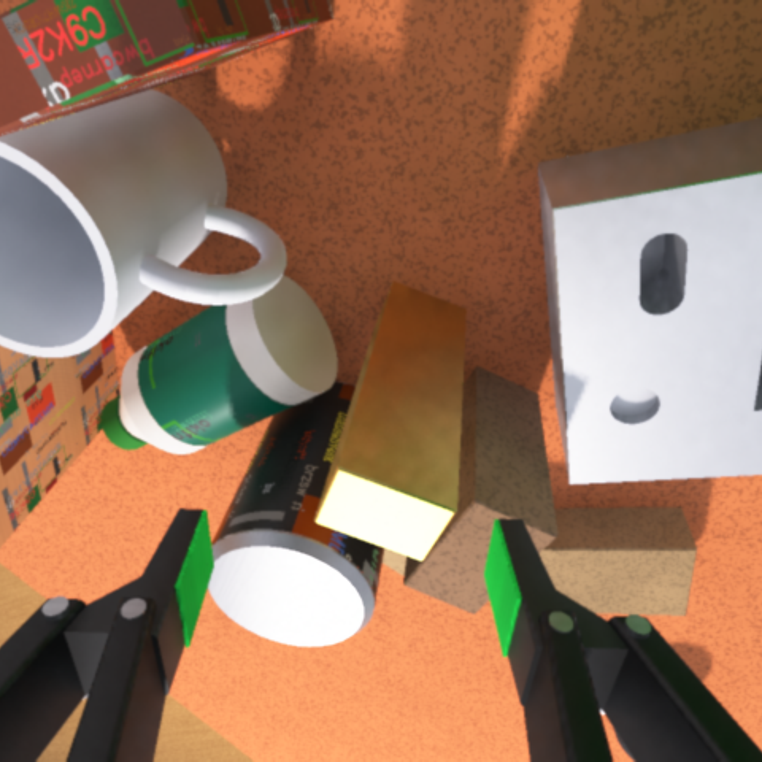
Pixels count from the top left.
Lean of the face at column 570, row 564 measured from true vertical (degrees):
90 degrees
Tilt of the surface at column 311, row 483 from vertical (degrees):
0 degrees
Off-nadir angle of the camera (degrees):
36 degrees
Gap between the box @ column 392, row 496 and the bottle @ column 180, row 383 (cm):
2.0 centimeters
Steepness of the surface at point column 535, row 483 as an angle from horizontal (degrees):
90 degrees
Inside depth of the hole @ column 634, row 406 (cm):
0.5 centimeters
